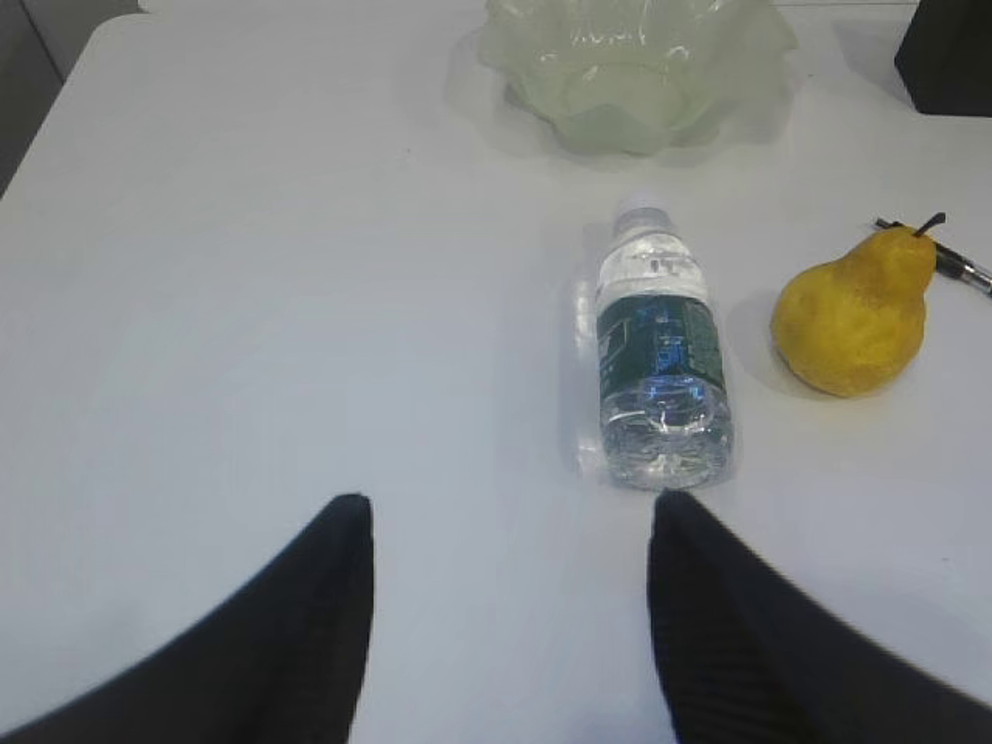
To carry the yellow pear seen at (x=848, y=318) over to the bottle seen at (x=667, y=427), should the arm head toward the right side of the frame?

no

To look directly at the yellow pear seen at (x=848, y=318), should a person facing the camera head-on turn right or left?

left

Which gripper side, right or left, should face away from the bottle seen at (x=667, y=427) for a sideways push, as the camera sees it?

left

